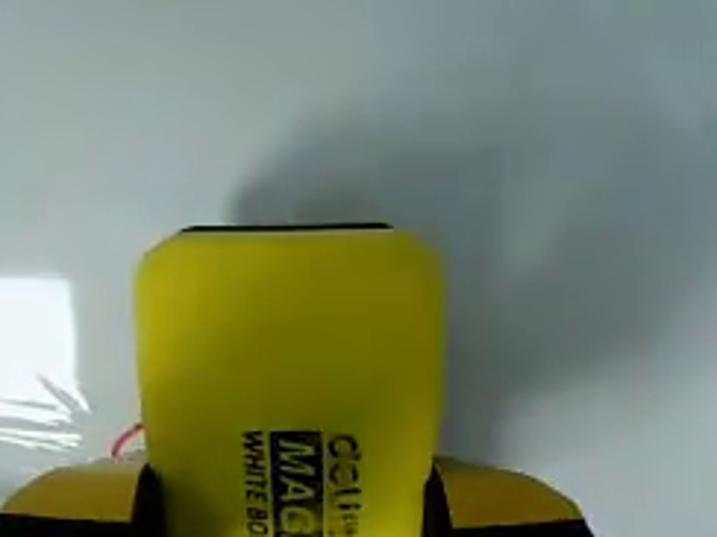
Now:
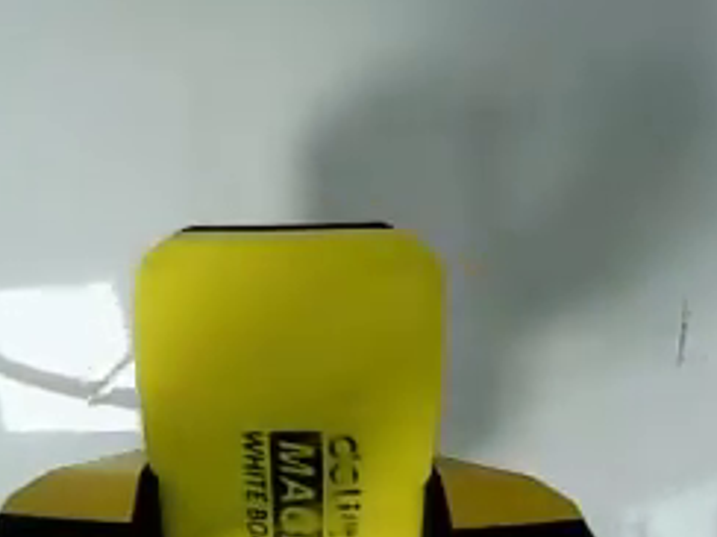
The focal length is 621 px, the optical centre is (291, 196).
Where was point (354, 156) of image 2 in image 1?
hidden
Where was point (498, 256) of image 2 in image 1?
out of view
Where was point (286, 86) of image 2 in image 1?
out of view
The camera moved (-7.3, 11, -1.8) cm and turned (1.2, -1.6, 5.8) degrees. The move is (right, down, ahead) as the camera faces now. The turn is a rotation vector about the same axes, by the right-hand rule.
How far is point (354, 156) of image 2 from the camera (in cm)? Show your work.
Same point in image 1: hidden, so can't triangulate
Depth by eye ≈ 16.7 cm
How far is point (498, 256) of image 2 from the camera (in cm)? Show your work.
Same point in image 1: out of view, so can't triangulate
Depth by eye ≈ 16.8 cm
